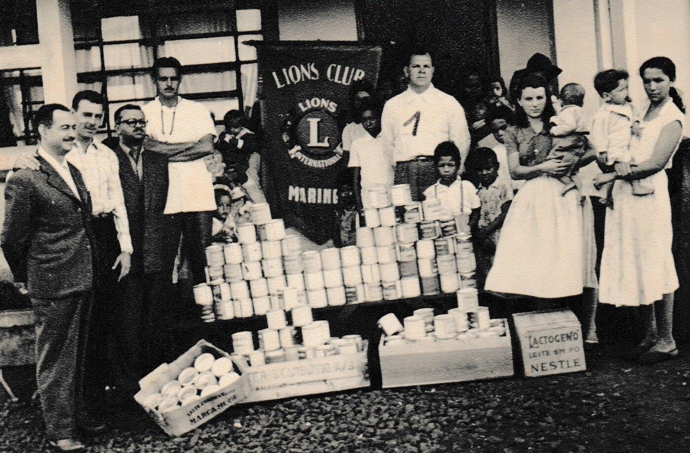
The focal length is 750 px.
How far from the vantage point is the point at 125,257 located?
5.25 m

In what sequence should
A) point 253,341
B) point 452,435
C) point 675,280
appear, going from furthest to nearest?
point 253,341 → point 675,280 → point 452,435

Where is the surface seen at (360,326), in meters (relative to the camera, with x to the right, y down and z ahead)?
(0.13, 0.86, 6.43)

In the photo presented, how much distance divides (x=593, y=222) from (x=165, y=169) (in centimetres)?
337

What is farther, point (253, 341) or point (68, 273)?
point (253, 341)

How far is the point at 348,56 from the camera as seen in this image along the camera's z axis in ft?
24.3

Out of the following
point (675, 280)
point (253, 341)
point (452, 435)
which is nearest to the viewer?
point (452, 435)

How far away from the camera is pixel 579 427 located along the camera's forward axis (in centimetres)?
431

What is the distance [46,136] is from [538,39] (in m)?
5.26

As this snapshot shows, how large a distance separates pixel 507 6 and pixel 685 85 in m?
2.08

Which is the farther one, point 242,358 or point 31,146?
point 31,146

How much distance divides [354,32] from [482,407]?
4558mm

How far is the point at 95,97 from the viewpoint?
5238mm

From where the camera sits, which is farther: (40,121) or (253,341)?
(253,341)

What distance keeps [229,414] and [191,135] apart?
7.50ft

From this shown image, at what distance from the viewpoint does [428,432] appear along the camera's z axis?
14.7ft

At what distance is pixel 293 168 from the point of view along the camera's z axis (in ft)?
24.2

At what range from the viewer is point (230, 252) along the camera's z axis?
5965 millimetres

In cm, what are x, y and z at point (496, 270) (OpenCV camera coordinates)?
(112, 32, 555)

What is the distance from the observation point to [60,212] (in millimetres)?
4719

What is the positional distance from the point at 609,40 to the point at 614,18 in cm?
20

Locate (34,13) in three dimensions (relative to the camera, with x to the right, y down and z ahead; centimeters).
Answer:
(-314, -216, 759)

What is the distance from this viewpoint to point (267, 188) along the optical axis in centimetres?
740
